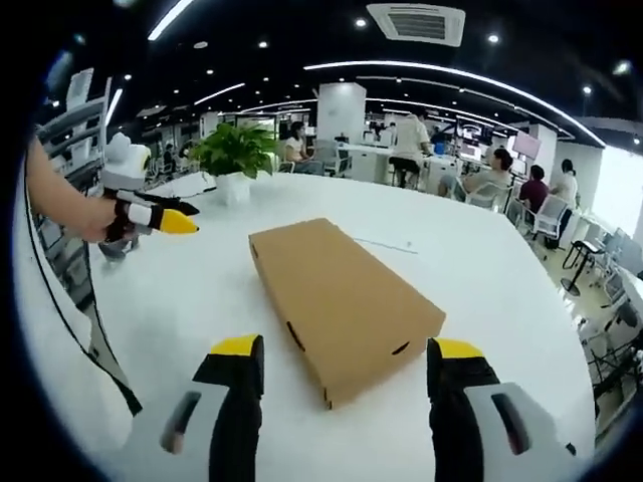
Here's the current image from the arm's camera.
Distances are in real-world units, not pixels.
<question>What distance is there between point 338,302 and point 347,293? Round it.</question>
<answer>It comes to 2 cm.</answer>
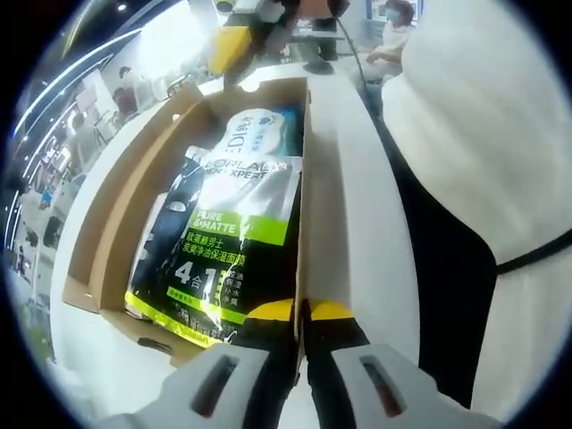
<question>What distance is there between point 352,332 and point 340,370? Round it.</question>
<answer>It comes to 3 cm.</answer>
